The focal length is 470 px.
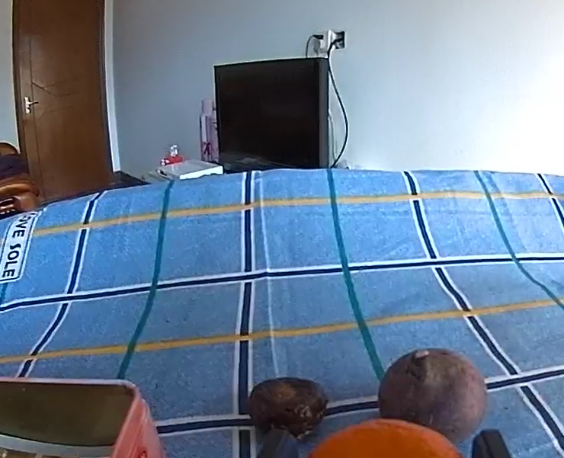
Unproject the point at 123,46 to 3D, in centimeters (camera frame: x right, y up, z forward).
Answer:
(-145.4, 164.9, 376.3)

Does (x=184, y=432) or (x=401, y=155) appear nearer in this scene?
(x=184, y=432)

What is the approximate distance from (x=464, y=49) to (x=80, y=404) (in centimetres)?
140.8

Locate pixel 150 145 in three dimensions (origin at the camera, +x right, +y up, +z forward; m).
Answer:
(-1.047, 0.676, 3.561)

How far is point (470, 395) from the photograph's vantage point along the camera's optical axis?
176 millimetres

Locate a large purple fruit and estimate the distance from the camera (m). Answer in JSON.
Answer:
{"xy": [433, 395], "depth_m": 0.176}

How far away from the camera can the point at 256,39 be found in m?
2.14

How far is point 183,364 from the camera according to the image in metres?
0.27

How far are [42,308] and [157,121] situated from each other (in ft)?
10.53

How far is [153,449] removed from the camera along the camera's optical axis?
17.6 centimetres

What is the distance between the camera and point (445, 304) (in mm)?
315

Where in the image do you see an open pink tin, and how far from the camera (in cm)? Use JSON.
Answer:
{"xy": [16, 390], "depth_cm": 19.3}

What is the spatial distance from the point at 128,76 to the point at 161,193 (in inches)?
148.23

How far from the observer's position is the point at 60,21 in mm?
3631

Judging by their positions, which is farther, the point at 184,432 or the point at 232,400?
the point at 232,400

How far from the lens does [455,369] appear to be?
18.2 centimetres

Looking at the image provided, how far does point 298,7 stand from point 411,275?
1.80 meters

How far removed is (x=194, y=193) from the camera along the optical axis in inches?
17.09

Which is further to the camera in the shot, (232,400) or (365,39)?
(365,39)

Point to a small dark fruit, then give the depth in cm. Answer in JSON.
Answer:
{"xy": [288, 407], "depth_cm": 20.1}
